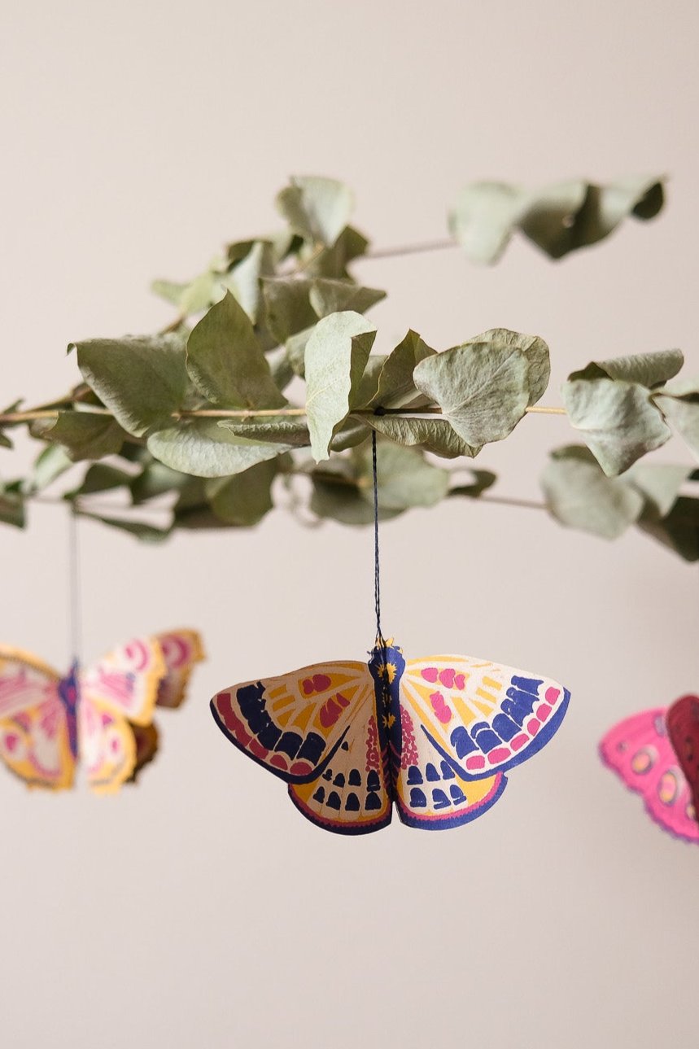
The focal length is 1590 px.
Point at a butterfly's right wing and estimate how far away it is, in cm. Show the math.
Pixel: (295, 717)
Endpoints: (225, 736), (373, 696)
Apparent size = √((373 − 225)² + (736 − 696)²) = 153 px
Physical size ≈ 4.9 cm
Depth = focal length × physical size ÷ apparent size = 1590 × 4.9 ÷ 153 = 50.9 cm
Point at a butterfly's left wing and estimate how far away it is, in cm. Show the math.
Pixel: (482, 712)
Endpoints: (400, 692), (555, 729)
Apparent size = √((555 − 400)² + (729 − 692)²) = 159 px
Physical size ≈ 5.1 cm
Depth = focal length × physical size ÷ apparent size = 1590 × 5.1 ÷ 159 = 51.0 cm
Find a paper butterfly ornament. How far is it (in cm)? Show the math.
Pixel: (394, 736)
Endpoints: (230, 740), (557, 727)
Apparent size = √((557 − 230)² + (740 − 727)²) = 327 px
Physical size ≈ 10.5 cm
Depth = focal length × physical size ÷ apparent size = 1590 × 10.5 ÷ 327 = 51.1 cm
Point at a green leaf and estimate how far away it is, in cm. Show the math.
Pixel: (334, 373)
Endpoints: (316, 461), (348, 312)
Apparent size = √((348 − 316)² + (461 − 312)²) = 152 px
Physical size ≈ 4.4 cm
Depth = focal length × physical size ÷ apparent size = 1590 × 4.4 ÷ 152 = 46.0 cm
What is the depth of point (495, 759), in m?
0.502
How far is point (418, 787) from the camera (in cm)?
51.1
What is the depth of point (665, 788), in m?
0.677
